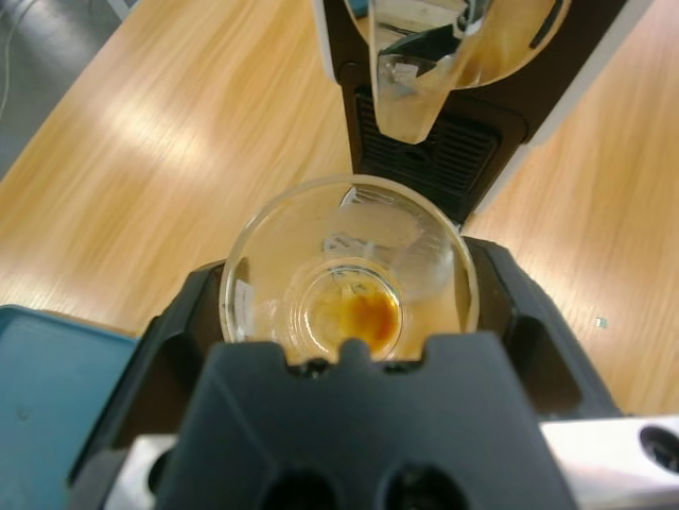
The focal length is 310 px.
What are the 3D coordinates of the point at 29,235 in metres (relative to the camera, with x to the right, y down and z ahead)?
(-0.280, -0.035, 0.271)

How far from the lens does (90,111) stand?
300mm

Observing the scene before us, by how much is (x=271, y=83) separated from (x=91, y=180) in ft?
0.602

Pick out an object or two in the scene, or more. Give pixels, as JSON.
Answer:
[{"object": "coffee", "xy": [368, 312]}, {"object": "glass", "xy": [350, 267]}]

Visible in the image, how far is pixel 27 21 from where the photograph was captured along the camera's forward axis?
145.6 cm

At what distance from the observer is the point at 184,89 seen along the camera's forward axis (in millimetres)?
297

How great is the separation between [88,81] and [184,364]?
0.384 metres

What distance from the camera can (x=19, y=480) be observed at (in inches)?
8.62

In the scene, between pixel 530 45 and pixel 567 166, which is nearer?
pixel 530 45

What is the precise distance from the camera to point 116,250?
0.261 meters

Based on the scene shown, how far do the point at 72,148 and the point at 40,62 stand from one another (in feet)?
5.899

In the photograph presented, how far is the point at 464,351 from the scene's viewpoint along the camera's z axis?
2.18 inches

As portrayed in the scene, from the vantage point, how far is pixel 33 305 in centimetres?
25.4

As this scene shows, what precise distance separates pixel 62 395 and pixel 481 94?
329 mm

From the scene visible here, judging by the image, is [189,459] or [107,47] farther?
[107,47]

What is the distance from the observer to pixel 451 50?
0.083m

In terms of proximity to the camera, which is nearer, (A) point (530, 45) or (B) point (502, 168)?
(A) point (530, 45)

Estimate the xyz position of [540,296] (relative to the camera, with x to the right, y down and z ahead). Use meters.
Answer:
(0.049, 0.005, 0.079)
